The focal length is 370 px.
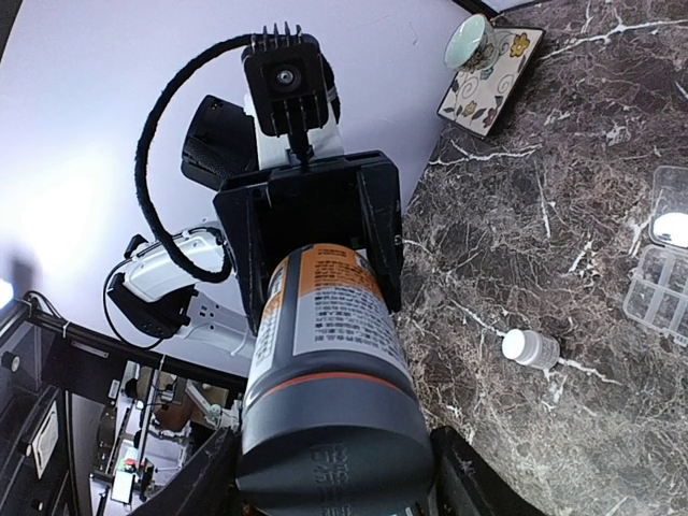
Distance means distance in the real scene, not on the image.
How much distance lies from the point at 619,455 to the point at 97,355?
1061mm

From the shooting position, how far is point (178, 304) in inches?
18.29

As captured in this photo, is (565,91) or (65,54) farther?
(65,54)

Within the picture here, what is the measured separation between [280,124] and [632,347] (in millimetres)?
321

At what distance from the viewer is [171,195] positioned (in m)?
0.667

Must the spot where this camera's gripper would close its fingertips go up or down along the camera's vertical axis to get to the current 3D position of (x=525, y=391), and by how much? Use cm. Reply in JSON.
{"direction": "down", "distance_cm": 8.6}

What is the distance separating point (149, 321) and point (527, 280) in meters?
0.463

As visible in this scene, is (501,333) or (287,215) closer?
(287,215)

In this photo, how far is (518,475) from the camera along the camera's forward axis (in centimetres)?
29.2

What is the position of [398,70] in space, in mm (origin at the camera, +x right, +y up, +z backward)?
(129, 379, -668)

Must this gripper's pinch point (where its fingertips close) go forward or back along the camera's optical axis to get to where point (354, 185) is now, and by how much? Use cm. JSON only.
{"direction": "forward", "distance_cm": 10.3}

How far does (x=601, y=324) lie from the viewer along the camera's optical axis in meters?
0.275

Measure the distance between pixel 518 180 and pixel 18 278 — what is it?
101.7cm

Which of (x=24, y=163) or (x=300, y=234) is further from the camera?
(x=24, y=163)

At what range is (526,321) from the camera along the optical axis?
364mm

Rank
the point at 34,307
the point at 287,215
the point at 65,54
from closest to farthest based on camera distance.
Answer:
the point at 287,215
the point at 65,54
the point at 34,307

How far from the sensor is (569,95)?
377mm

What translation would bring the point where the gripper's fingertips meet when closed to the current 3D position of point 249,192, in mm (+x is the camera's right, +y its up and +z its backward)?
(-44, 86, -94)

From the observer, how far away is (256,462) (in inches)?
2.97

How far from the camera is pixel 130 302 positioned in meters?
0.404

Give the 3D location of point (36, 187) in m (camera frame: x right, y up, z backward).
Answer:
(-0.625, 0.150, -0.589)

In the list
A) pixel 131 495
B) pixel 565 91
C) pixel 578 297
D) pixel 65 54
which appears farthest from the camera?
pixel 131 495

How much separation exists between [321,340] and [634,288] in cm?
31.0

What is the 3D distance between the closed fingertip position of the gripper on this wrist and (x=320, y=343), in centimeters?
3.0

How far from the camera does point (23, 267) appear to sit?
2.093 ft

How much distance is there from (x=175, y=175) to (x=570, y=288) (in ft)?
2.187

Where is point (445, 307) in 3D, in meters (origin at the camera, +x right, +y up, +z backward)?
(0.160, -0.070, -0.509)
